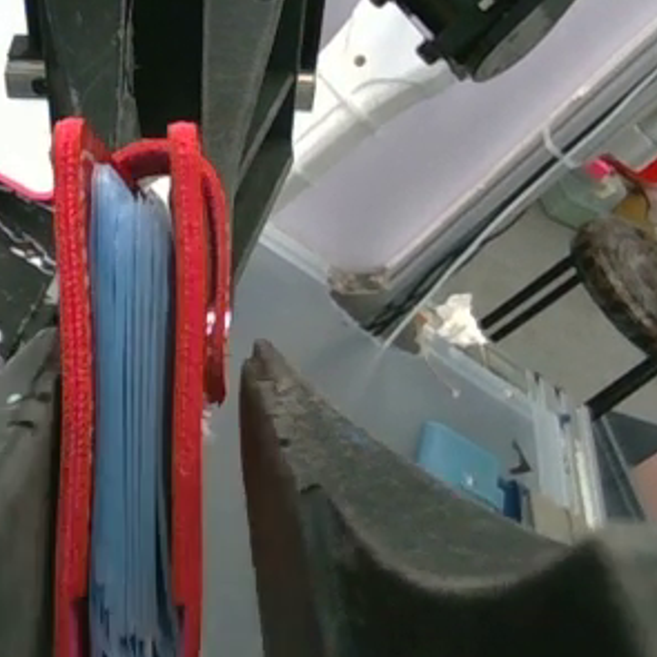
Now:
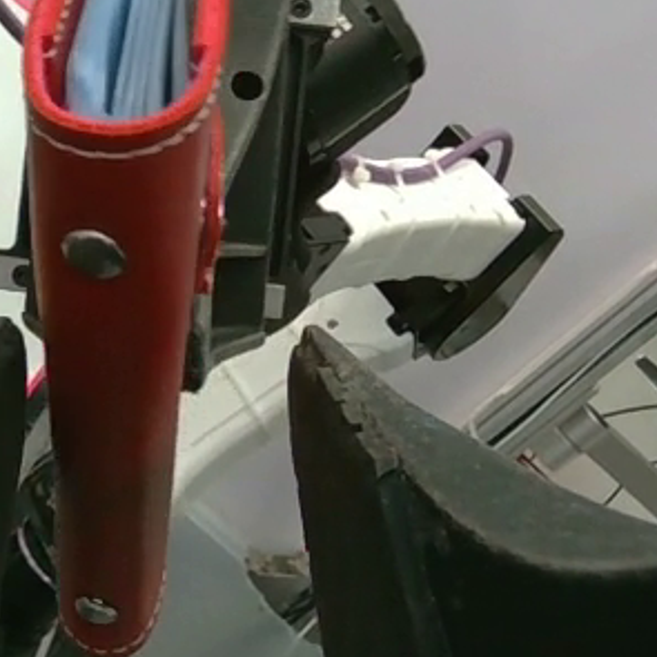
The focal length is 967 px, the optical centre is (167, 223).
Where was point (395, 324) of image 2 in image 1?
[426, 52]
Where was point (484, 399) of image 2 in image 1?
[561, 103]
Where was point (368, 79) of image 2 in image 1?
moved
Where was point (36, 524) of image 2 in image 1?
hidden
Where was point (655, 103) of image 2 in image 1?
out of view
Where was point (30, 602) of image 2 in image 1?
hidden
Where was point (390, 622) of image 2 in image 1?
on the gripper
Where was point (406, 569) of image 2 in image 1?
on the gripper
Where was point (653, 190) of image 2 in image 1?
out of view
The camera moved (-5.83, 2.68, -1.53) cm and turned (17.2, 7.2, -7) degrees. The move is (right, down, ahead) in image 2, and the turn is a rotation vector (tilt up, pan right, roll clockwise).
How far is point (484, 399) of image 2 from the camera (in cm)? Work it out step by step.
Match in image 1: (561, 103)
Lens distortion: small
Without the rotation = (561, 103) rotated by (-17.2, -7.2, 7) degrees = (423, 435)
Parallax in x = 423 - 484 = -61 px
Pixels from centre = 423 - 167 = 256 px
Depth = (focal length * move right - pixels from centre * move ahead) / parallax = (967 * (-5.83) - 256 * (-1.53)) / (-61) = (-5637.61 - (-391.68)) / (-61) = -5245.93 / (-61) = 86.0 cm
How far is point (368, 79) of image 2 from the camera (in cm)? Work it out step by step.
Match in image 1: it moved, so can't triangulate
Depth by eye ~ 33.4 cm
